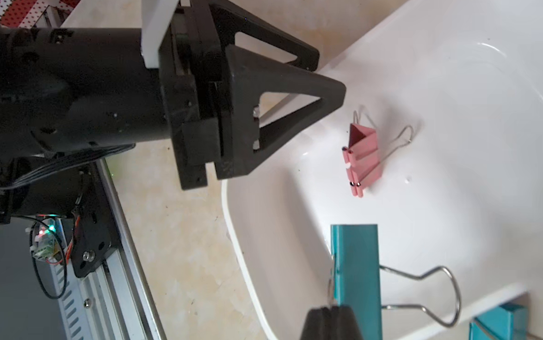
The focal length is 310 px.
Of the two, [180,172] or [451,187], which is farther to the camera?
[451,187]

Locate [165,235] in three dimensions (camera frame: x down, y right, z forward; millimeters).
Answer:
(65, -110, 366)

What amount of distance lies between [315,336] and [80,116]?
142 mm

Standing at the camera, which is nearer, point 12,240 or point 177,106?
point 177,106

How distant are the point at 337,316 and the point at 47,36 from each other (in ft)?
0.551

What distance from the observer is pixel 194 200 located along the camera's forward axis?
0.350 m

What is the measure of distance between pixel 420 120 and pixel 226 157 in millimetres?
153

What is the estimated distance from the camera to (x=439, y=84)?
0.223 meters

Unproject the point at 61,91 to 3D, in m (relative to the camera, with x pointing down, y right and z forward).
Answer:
(-0.032, -0.090, 0.153)

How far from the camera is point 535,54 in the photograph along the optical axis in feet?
0.562

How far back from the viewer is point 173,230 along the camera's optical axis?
1.183ft

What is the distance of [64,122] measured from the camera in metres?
0.162

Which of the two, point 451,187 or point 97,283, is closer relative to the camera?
point 451,187

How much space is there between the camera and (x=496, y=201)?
194 millimetres

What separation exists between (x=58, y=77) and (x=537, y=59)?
0.266 m

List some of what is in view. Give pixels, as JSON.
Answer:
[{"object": "teal binder clip", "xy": [356, 286]}]

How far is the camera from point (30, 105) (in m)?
0.154

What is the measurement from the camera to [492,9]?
176mm
